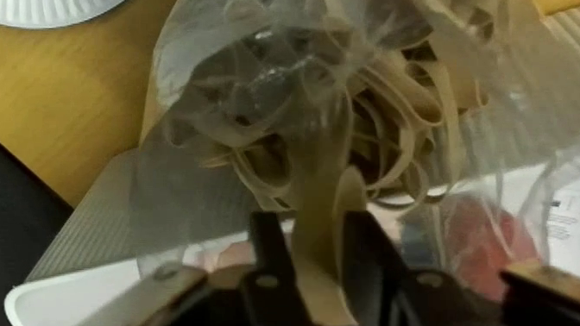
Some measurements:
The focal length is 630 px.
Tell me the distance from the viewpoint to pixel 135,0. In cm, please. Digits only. 40.4
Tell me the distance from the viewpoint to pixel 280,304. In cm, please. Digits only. 11.2
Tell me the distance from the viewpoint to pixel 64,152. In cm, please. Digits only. 47.6
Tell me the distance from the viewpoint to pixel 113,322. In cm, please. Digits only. 10.8
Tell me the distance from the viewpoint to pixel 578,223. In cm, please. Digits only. 45.6
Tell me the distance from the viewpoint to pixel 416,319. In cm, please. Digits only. 11.4
